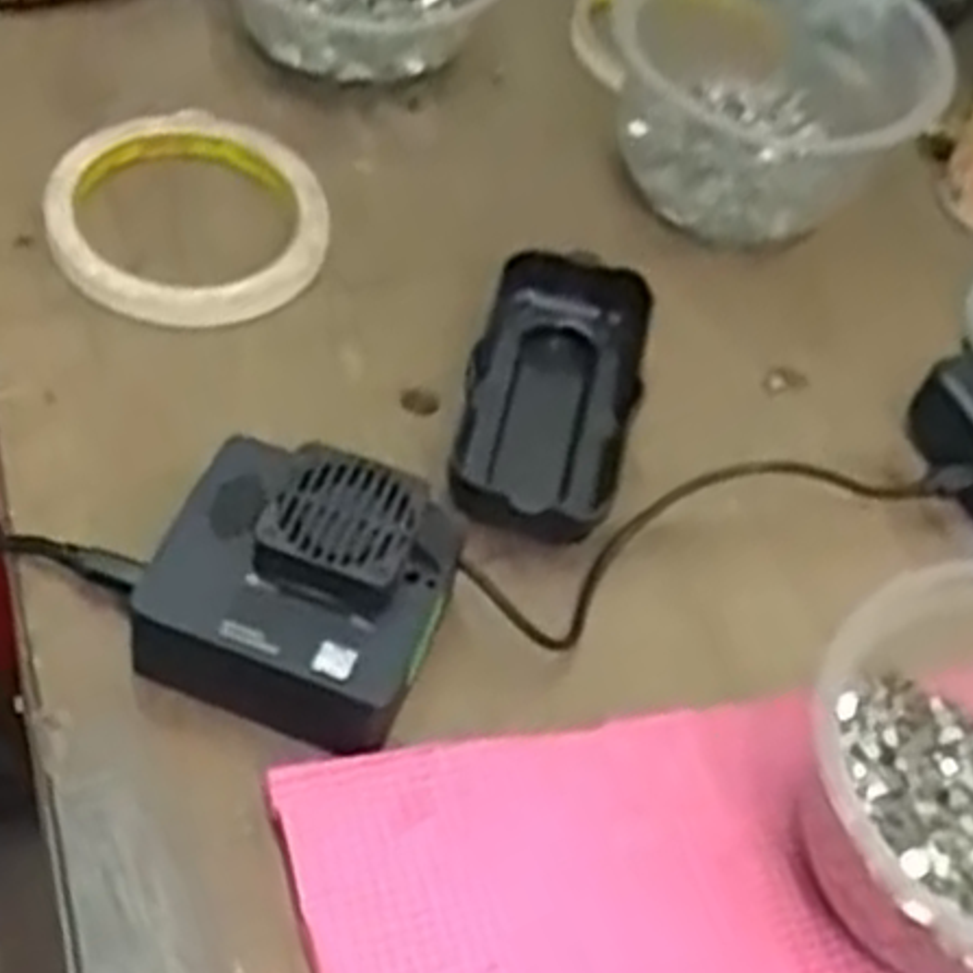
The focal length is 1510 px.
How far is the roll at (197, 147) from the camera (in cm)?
52.9
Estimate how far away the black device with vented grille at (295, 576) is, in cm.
42.5
